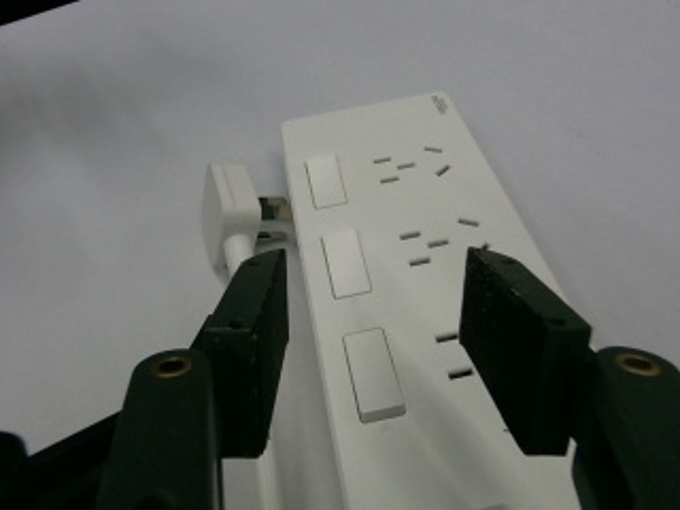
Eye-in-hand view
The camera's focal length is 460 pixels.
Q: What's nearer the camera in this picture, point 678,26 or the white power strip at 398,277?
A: white power strip at 398,277
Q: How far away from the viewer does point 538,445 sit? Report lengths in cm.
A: 7.5
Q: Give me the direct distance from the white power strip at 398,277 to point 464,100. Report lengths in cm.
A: 14.5
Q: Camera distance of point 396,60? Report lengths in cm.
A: 29.3
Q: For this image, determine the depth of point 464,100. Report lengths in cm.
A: 26.2
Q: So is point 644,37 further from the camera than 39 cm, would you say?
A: No.
